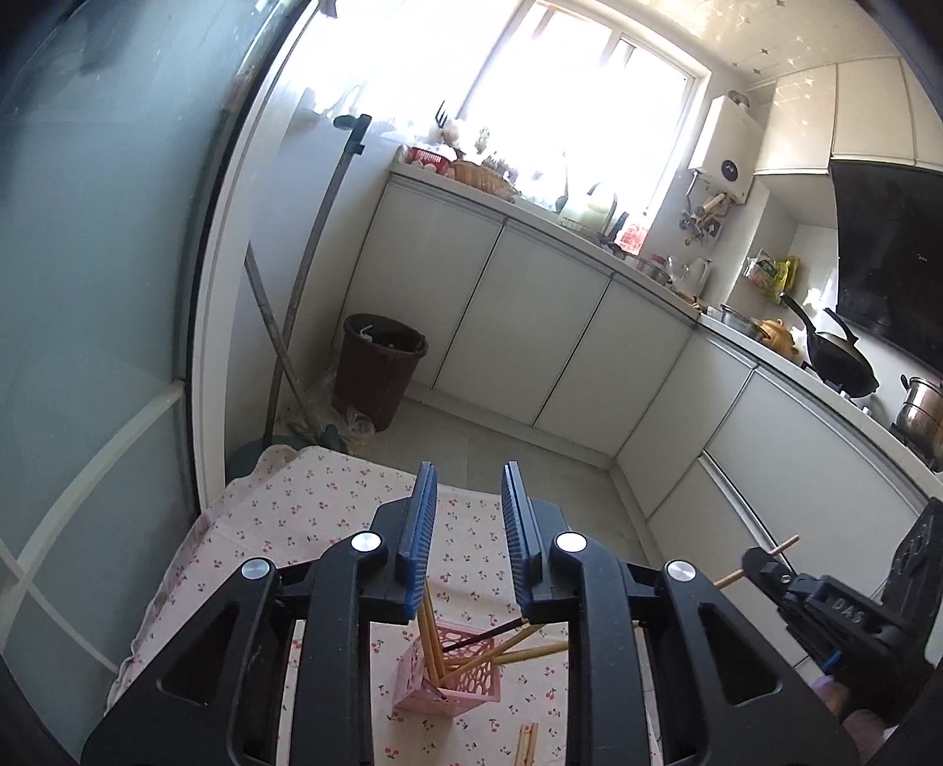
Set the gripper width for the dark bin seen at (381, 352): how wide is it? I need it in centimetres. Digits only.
21.0
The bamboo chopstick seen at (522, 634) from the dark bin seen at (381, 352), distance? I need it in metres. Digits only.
0.794
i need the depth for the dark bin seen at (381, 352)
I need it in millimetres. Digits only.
939
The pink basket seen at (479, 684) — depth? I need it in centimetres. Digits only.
25.5
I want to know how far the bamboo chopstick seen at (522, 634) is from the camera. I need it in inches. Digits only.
10.3
